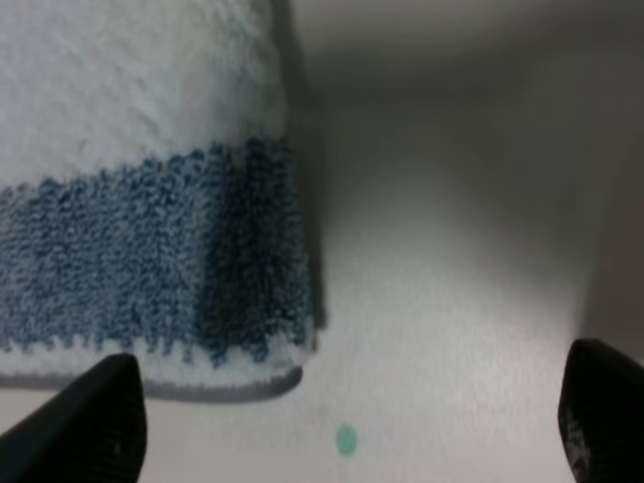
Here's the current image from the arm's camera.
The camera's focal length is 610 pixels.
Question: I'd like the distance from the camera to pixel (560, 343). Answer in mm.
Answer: 151 millimeters

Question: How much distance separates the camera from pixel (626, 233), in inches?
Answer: 5.5 inches

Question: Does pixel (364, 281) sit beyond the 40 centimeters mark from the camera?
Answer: no

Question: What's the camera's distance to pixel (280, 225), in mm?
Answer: 169 millimeters

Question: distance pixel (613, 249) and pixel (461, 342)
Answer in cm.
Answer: 4.4 centimeters

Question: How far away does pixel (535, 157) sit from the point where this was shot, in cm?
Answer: 14.3 centimeters

